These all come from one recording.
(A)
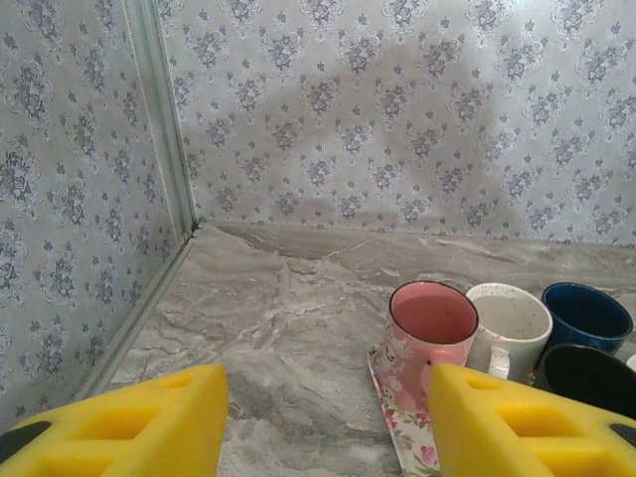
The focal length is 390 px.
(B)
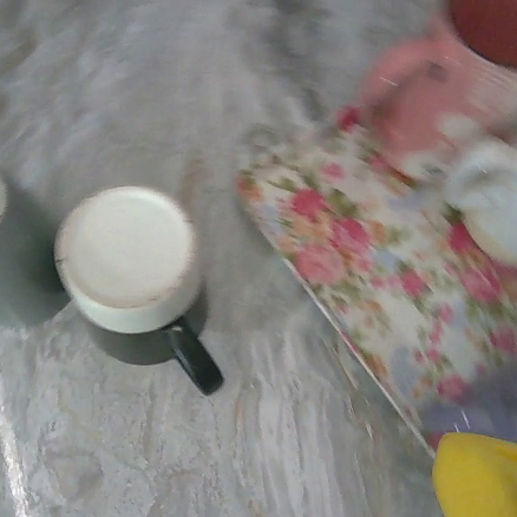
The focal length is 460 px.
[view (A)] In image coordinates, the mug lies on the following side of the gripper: right.
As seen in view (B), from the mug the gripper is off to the right.
